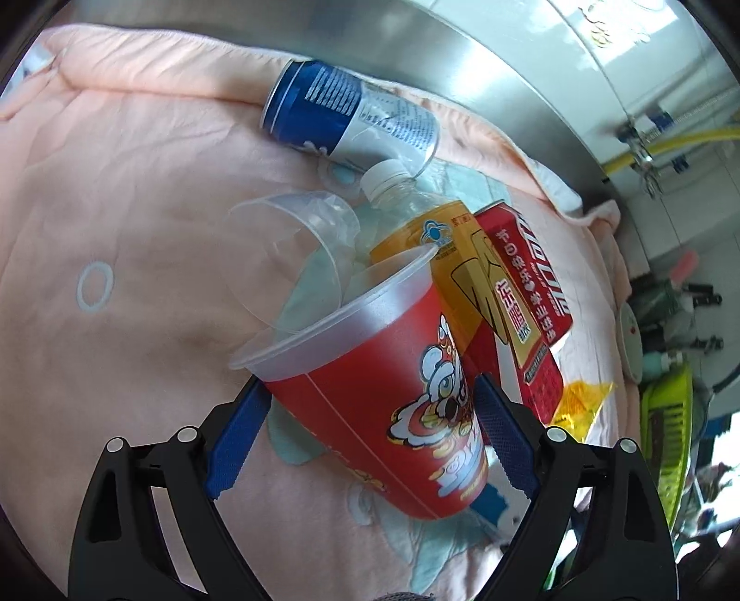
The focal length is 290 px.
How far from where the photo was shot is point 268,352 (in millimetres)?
78

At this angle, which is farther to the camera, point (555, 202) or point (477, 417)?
point (555, 202)

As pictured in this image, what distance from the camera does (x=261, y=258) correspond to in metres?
0.144

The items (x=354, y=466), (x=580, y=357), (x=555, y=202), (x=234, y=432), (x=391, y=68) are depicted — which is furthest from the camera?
(x=555, y=202)

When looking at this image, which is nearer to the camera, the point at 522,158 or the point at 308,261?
the point at 308,261

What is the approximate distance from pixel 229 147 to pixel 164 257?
0.283 ft

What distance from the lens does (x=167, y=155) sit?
129 millimetres

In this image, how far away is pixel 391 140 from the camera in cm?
15.3

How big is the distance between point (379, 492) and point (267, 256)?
130mm

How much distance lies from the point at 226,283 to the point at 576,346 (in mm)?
378

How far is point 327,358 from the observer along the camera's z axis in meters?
0.077

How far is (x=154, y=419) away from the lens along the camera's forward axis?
3.72 inches

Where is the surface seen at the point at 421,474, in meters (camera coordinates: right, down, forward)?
(0.019, 0.066, 0.092)

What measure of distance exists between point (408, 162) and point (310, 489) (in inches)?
7.77

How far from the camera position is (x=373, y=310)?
0.076m

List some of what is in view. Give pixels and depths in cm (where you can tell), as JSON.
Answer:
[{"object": "clear plastic cup", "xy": [297, 250]}, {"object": "red can", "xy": [531, 277], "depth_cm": 16.4}, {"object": "red paper cup", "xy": [393, 392], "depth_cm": 8.3}, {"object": "yellow-labelled bottle", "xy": [445, 244], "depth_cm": 13.0}, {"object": "blue can", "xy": [342, 114], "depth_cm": 13.8}, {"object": "pink quilt", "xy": [116, 222]}]

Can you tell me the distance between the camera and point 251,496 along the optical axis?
0.105 metres

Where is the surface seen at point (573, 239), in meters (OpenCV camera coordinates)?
(0.348, -0.103, 0.396)
